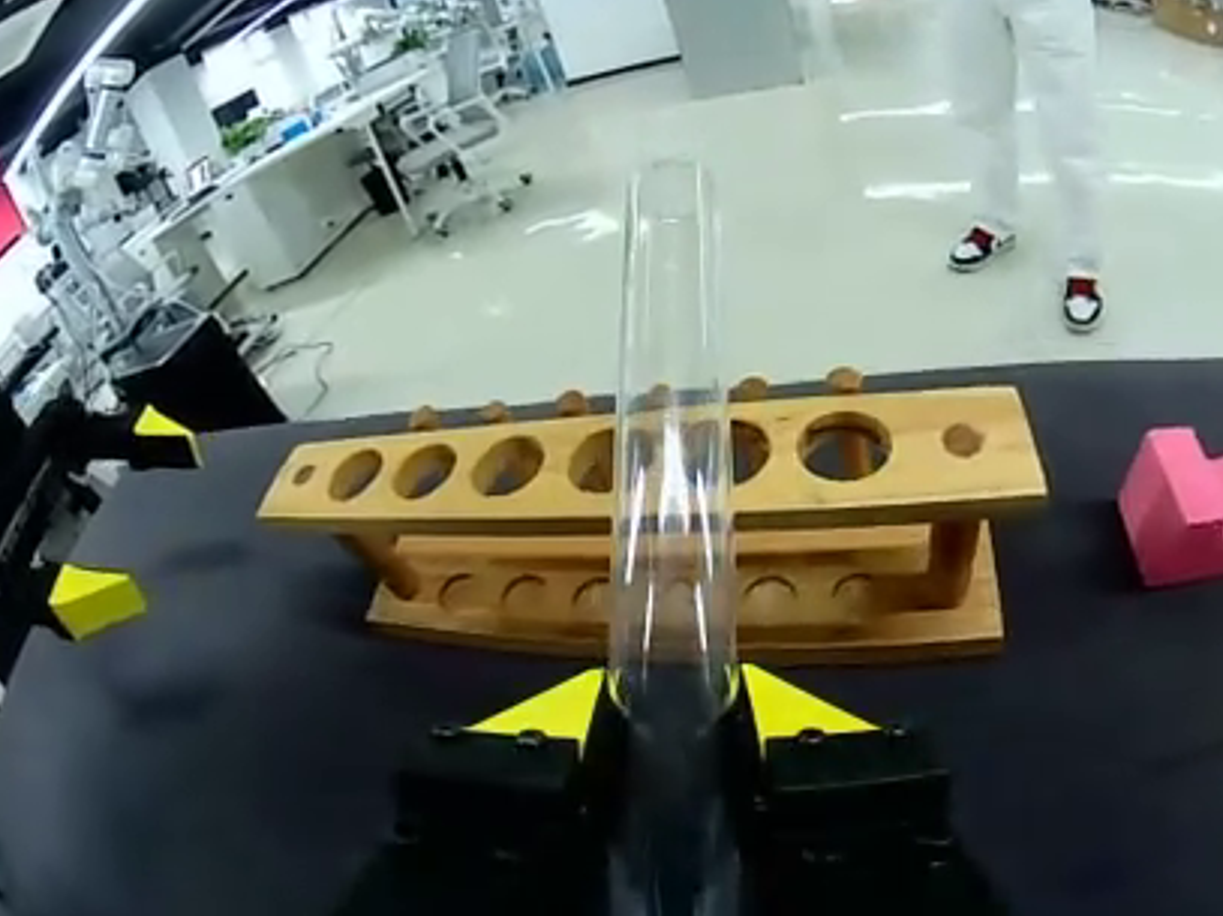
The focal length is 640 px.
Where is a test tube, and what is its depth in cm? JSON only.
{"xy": [674, 563], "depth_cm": 10.7}
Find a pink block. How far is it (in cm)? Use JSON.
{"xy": [1206, 518], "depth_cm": 15.0}
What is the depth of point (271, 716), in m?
0.221
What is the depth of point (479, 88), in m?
2.599
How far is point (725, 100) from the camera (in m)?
3.223
